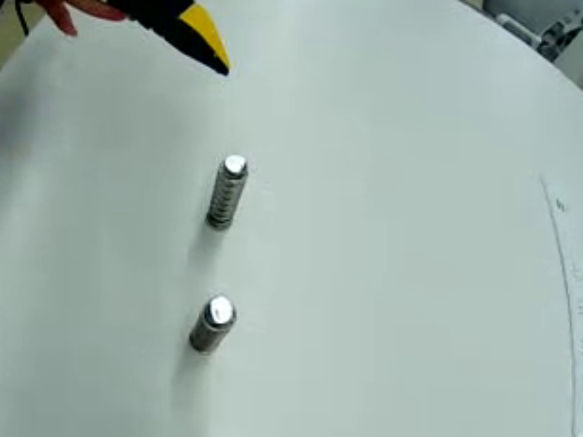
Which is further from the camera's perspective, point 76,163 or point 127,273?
point 76,163

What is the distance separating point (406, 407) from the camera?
23.1 centimetres

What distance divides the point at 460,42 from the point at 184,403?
60.6 centimetres

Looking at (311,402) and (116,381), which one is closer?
(116,381)

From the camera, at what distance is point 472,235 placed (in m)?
0.325

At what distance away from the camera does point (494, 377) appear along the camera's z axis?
26.6cm

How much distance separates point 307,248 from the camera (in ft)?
0.862

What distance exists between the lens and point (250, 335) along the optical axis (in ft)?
0.728

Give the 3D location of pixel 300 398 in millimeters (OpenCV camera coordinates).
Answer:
(7, 102, 213)

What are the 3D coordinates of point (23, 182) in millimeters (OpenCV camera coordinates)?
(-175, -34, 225)

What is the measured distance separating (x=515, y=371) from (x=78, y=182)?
36.0cm

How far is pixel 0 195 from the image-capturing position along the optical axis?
0.215 meters

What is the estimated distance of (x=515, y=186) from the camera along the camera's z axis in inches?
15.39

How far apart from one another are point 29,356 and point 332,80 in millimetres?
335

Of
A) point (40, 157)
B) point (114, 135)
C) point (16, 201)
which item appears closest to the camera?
point (16, 201)

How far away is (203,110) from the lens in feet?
0.976

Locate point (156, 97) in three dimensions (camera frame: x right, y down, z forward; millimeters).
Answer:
(-100, -99, 292)

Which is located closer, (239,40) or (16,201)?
(16,201)

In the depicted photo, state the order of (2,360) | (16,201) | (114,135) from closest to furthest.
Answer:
(2,360) → (16,201) → (114,135)

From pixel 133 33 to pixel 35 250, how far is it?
9.18 inches

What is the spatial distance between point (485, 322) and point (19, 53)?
459 mm

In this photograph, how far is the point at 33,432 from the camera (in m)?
0.155

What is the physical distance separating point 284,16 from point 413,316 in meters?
0.335
